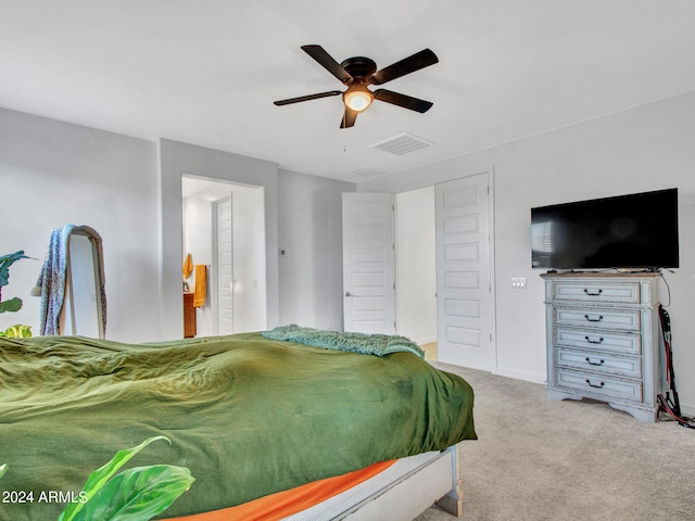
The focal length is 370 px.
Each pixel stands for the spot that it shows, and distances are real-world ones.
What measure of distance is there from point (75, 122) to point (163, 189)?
35.9 inches

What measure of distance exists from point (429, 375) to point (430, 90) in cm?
224

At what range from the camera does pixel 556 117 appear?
343 cm

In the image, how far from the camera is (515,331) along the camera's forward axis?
3.99 m

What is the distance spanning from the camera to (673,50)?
2.39 meters

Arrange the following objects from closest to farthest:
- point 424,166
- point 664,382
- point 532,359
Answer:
point 664,382
point 532,359
point 424,166

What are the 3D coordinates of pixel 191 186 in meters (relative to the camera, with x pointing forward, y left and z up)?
(6.02, 2.57, 1.23)

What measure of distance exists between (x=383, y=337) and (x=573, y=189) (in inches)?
110

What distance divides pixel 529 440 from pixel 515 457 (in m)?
0.31

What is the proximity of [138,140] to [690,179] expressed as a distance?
505cm

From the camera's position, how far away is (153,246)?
3.81 meters

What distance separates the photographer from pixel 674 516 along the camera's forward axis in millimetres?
1737

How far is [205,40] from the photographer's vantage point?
223 cm

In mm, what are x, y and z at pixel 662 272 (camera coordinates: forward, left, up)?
(3082, -2662, -105)

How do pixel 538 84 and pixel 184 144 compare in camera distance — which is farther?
pixel 184 144

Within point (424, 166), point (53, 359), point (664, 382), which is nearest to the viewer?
point (53, 359)

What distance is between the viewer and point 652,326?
282cm

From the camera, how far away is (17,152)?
313cm

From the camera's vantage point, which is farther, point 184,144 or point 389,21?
point 184,144

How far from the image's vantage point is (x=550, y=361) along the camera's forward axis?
10.9 ft

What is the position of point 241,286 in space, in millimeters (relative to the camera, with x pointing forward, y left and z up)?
(5160, 1496, -361)

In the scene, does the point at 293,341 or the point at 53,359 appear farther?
the point at 293,341

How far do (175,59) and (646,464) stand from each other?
3892 mm
